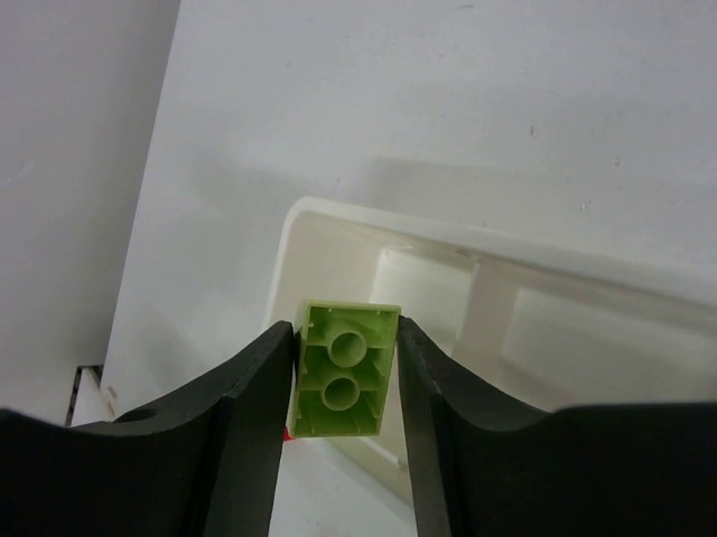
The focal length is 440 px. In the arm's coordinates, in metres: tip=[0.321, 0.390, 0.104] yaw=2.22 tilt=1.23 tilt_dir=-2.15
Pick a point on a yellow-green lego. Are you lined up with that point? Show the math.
Yellow-green lego: at (347, 340)
Going straight down, the gripper lands at: (345, 328)
Error right in the image ≈ -0.002 m
Error up in the image ≈ -0.004 m
Image right, in the arm's axes = (cos(yaw), sin(yaw)) = (cos(2.22), sin(2.22)) = (-0.605, 0.797)
Image up, in the arm's axes = (-sin(yaw), cos(yaw)) = (-0.797, -0.605)
Move = error right × image right + error up × image up = -0.002 × (-0.605, 0.797) + (-0.004) × (-0.797, -0.605) = (0.004, 0.001) m
Target = tip + move = (0.321, 0.390) + (0.004, 0.001) = (0.325, 0.391) m
Distance to move = √(0.004² + 0.001²) = 0.004 m
Lined up (within 0.02 m)? 0.004 < 0.02, so yes
